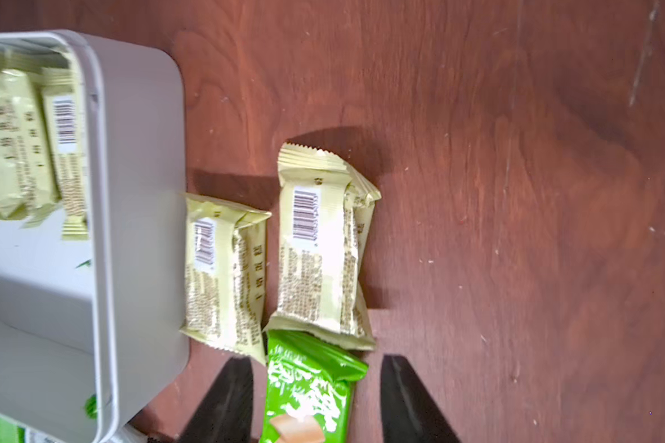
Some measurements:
- With y measured downward from the top of the image, whose center has the higher y number, the green packet seen at 316,374 or the pale yellow packet seen at 226,226?
- The green packet
- Does the pale yellow packet seen at 226,226 lie within pixel columns 0 to width / 2?
- Yes
